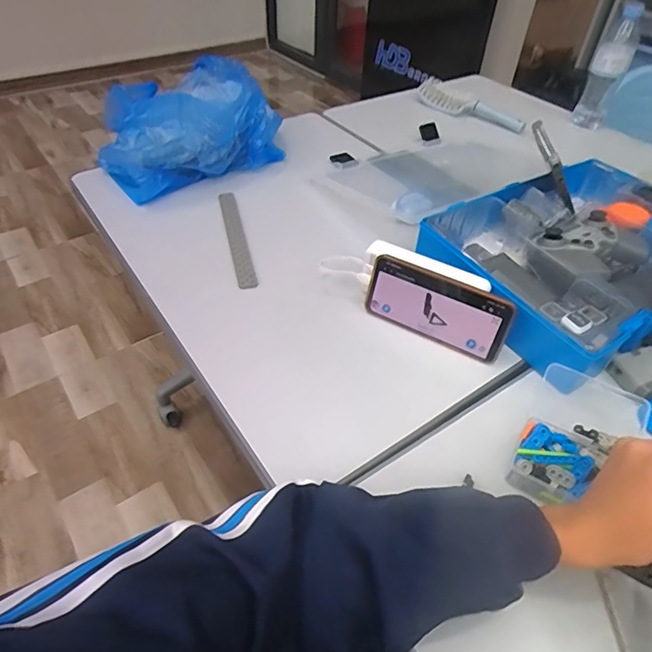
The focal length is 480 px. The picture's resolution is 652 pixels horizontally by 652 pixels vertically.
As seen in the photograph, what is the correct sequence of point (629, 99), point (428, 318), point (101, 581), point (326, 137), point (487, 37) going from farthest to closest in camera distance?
point (487, 37)
point (629, 99)
point (326, 137)
point (428, 318)
point (101, 581)

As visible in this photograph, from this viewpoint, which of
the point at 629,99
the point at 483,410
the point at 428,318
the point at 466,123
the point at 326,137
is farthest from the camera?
the point at 629,99

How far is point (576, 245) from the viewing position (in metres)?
0.586

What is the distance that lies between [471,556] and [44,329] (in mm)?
1326

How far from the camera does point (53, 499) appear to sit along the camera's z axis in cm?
99.6

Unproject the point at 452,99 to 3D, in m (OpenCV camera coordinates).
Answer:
(0.265, -0.477, 1.014)

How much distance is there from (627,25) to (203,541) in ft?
3.614

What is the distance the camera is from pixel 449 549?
0.330m

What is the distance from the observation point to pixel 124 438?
113.4 centimetres

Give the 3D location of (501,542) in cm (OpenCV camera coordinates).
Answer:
(12.2, 15.0, 33.4)

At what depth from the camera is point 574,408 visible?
511mm

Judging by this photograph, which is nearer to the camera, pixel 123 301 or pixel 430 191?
pixel 430 191

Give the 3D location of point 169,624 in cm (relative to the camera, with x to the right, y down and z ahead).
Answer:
(-8.9, 16.9, 27.3)

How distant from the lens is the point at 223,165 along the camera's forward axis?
776mm

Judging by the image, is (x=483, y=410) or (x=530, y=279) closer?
(x=483, y=410)

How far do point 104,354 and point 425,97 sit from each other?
1.010m

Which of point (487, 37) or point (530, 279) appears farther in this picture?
point (487, 37)

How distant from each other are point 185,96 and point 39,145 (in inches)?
65.25

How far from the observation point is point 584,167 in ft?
2.510

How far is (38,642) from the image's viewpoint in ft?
0.730

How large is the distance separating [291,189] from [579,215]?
436 millimetres

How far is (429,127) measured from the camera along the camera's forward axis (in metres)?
0.907

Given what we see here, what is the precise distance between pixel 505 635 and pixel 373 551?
12.7 cm
